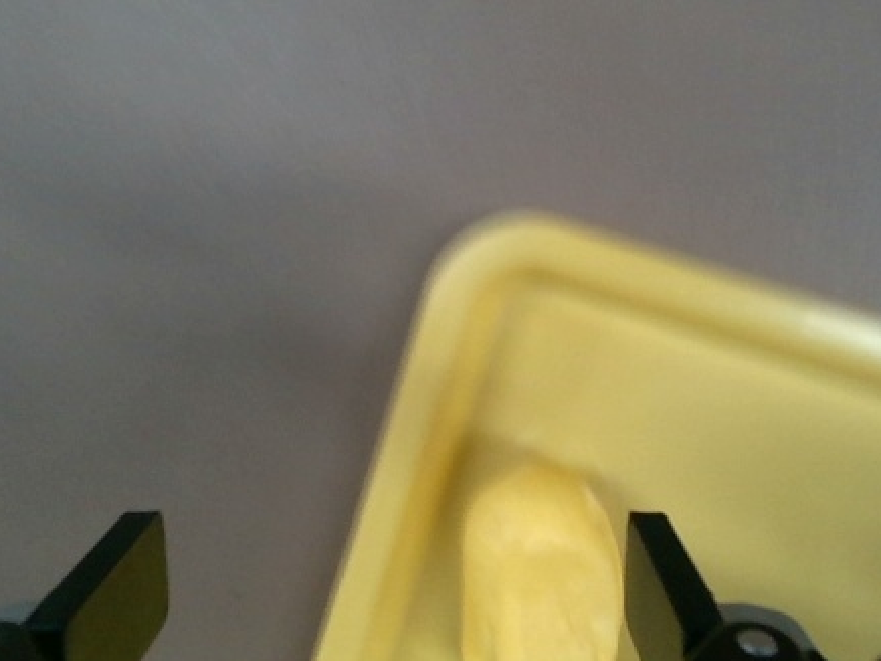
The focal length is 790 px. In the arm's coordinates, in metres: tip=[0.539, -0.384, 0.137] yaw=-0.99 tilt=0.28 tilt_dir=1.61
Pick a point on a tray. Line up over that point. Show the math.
Tray: pixel (873, 480)
Where the gripper would land: (509, 444)
Offset right in the picture: about 0.130 m
Offset up in the picture: about -0.010 m
Picture right, in the arm's axes = (cos(yaw), sin(yaw)) = (cos(-0.99), sin(-0.99)) = (0.549, -0.836)
Picture up, in the arm's axes = (-sin(yaw), cos(yaw)) = (0.836, 0.549)
Move = offset right * picture right + offset up * picture up = 0.130 * (0.549, -0.836) + (-0.010) * (0.836, 0.549) = (0.063, -0.114) m
Target = tip + move = (0.539, -0.384) + (0.063, -0.114) = (0.602, -0.498) m
Distance to move = sqrt(0.063^2 + (-0.114)^2) = 0.130 m
Already lined up (within 0.02 m)? 0.130 >= 0.02, so no
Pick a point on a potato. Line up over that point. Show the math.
Potato: pixel (542, 552)
Where the gripper would land: (509, 444)
Offset right in the picture: about 0.017 m
Offset up in the picture: about -0.028 m
Picture right, in the arm's axes = (cos(yaw), sin(yaw)) = (cos(-0.99), sin(-0.99)) = (0.549, -0.836)
Picture up, in the arm's axes = (-sin(yaw), cos(yaw)) = (0.836, 0.549)
Move = offset right * picture right + offset up * picture up = 0.017 * (0.549, -0.836) + (-0.028) * (0.836, 0.549) = (-0.014, -0.030) m
Target = tip + move = (0.539, -0.384) + (-0.014, -0.030) = (0.525, -0.414) m
Distance to move = sqrt((-0.014)^2 + (-0.030)^2) = 0.033 m
Already lined up (within 0.02 m)? 0.033 >= 0.02, so no
